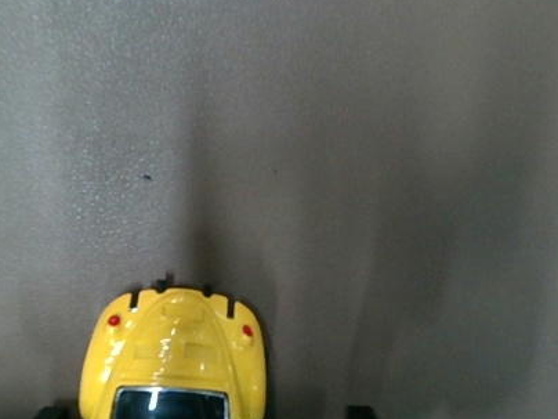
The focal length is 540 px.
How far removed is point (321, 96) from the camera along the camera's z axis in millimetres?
130

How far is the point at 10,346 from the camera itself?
134 mm

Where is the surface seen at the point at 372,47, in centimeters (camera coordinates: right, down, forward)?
(2.2, -3.8, 12.9)

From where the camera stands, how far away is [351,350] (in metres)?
0.144

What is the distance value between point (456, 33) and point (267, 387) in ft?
0.334

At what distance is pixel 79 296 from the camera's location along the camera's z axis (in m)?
0.133

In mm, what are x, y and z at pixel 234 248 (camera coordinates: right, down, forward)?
(-12, 10, 135)

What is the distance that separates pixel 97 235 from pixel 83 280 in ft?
0.040

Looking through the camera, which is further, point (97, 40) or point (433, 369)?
point (433, 369)

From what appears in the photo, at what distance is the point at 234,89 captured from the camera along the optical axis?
128mm

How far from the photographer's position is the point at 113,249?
132 millimetres

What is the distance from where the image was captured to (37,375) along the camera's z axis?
13.6 centimetres

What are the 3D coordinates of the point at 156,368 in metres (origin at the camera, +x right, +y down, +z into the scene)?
(-0.028, 0.036, 0.118)

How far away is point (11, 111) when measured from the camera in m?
0.123

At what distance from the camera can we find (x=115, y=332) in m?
0.124

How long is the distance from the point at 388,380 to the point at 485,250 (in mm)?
43

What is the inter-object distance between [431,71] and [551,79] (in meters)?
0.030

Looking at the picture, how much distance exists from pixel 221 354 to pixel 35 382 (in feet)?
0.177

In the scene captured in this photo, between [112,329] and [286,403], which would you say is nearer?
[112,329]

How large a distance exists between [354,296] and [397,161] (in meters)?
0.036

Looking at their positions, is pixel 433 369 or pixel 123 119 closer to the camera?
pixel 123 119
